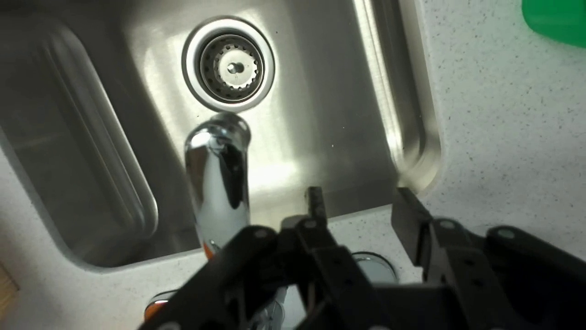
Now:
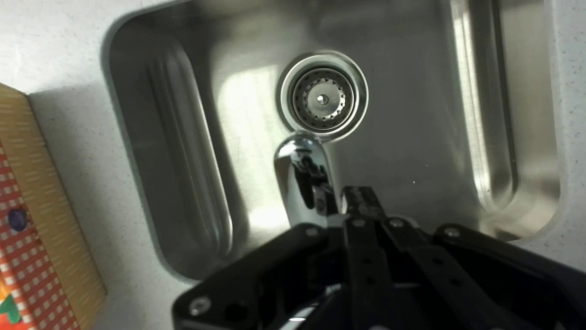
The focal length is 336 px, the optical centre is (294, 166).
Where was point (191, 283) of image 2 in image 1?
[99, 271]
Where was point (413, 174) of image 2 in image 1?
[331, 138]
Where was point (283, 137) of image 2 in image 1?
[196, 112]
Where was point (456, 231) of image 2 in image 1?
on the gripper
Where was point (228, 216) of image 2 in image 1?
[151, 198]
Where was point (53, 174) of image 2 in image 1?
out of view
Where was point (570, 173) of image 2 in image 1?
[445, 130]
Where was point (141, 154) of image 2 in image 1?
[27, 148]
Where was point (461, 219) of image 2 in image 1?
[380, 179]
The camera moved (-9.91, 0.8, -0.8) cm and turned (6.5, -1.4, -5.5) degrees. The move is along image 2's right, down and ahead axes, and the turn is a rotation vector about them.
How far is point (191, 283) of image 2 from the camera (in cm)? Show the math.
Same point in image 1: (99, 271)
Lens distortion: small
Corrected for the turn = (99, 271) rotated by (-6.5, 1.4, 5.5) degrees = (91, 293)
Shift in x = 91 - 191 = -100 px
Pixels from centre = 91 - 294 = -203 px
Depth = (focal length * move right - pixels from centre * move ahead) / shift = (336 * (-9.91) - (-203) * (-0.8)) / (-100) = (-3329.76 - 162.4) / (-100) = -3492.16 / (-100) = 34.9 cm
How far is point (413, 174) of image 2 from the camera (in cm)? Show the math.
Same point in image 1: (331, 138)
Lens distortion: small
Corrected for the turn = (331, 138) rotated by (-6.5, 1.4, 5.5) degrees = (340, 180)
Shift in x = 340 - 413 = -73 px
Pixels from centre = 340 - 294 = 46 px
Depth = (focal length * move right - pixels from centre * move ahead) / shift = (336 * (-9.91) - 46 * (-0.8)) / (-73) = (-3329.76 - (-36.8)) / (-73) = -3292.96 / (-73) = 45.1 cm
